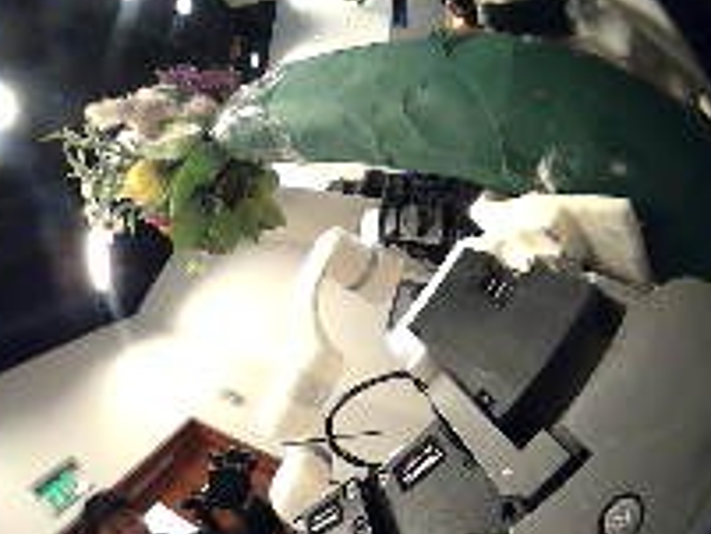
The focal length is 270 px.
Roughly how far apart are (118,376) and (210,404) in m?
0.907

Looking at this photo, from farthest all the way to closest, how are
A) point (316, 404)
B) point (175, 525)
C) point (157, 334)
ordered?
point (157, 334) > point (175, 525) > point (316, 404)

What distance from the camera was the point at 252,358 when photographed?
2.092 meters

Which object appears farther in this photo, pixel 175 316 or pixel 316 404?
pixel 175 316

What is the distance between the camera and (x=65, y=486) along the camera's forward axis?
55.8 cm

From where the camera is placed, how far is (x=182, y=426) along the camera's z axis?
4.445 feet

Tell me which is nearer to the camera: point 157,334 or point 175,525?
point 175,525

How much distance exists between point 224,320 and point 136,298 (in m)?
1.565

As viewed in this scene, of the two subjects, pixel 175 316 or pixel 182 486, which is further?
pixel 175 316

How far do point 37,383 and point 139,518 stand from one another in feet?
6.665

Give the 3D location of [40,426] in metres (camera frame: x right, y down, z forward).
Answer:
(-2.006, 1.023, 0.757)

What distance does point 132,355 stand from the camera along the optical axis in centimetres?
189.7

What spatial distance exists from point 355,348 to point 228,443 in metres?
1.317

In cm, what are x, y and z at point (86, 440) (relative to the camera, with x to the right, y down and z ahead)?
(-162.1, 107.9, 90.3)

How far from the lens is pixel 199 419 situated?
4.988 feet

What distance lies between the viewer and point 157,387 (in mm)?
1641

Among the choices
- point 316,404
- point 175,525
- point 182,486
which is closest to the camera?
point 316,404

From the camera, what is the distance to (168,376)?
5.906ft

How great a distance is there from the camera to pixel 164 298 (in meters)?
2.654

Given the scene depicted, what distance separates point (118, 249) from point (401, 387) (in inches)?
131.87

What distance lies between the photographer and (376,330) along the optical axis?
2.457m

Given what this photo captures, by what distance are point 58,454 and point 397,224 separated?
210.6cm

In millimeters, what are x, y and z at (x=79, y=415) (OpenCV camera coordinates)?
(-1851, 1010, 1033)
